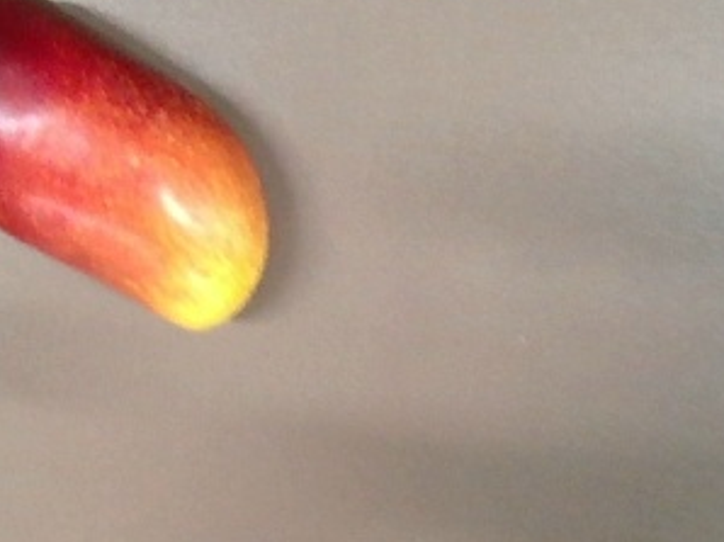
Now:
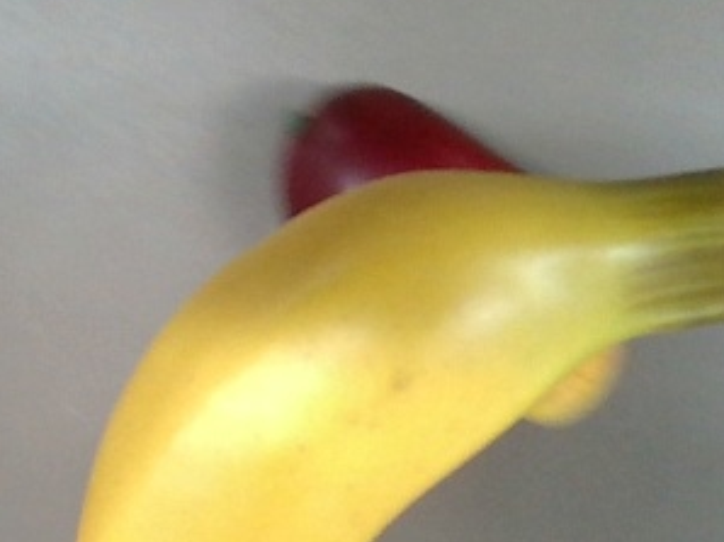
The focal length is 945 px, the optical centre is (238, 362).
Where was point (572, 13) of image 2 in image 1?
out of view
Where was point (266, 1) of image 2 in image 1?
out of view
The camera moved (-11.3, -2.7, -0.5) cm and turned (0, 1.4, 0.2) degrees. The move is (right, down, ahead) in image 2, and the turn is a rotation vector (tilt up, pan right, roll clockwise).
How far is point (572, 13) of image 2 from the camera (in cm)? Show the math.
Match in image 1: out of view, so can't triangulate
Depth ≈ 29.2 cm
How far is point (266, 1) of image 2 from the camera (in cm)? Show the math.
Match in image 1: out of view, so can't triangulate
Depth ≈ 29.7 cm
